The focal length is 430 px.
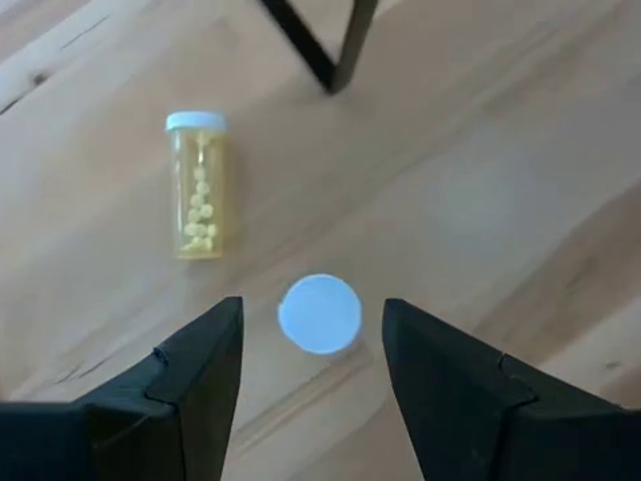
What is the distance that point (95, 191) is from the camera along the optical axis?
20.1cm

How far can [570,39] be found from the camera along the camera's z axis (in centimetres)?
21.6

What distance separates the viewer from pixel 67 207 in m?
0.200

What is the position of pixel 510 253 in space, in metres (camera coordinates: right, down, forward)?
(0.089, 0.006, 0.213)

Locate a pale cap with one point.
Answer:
[318,311]

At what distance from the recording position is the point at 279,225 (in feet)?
0.677

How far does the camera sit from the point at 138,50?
20.3 centimetres

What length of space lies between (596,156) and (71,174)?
0.252 m

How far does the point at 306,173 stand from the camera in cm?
20.7

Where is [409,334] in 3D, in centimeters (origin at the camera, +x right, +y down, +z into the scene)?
(1.8, 1.9, 9.1)

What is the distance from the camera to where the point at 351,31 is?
208 millimetres

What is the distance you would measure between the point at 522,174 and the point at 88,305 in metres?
0.218

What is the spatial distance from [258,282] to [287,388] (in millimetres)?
53

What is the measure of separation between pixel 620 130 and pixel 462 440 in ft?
0.669

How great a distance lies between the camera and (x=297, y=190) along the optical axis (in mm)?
207
